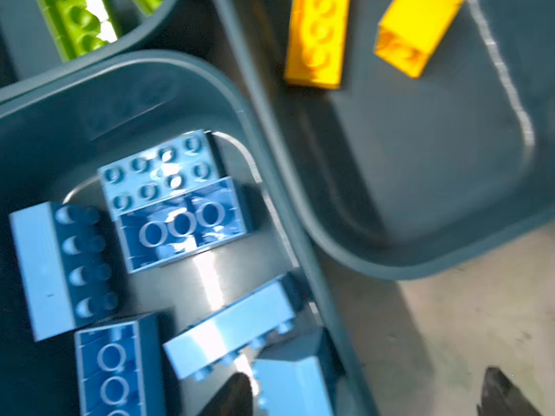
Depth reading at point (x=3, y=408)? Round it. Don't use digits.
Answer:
twenty centimetres
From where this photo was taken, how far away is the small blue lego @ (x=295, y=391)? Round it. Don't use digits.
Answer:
seventeen centimetres
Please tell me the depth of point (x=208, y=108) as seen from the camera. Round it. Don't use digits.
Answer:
twenty-one centimetres
